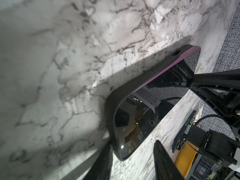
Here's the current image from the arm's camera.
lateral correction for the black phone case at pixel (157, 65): 0.026 m to the right
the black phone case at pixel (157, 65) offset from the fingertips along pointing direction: 0.041 m
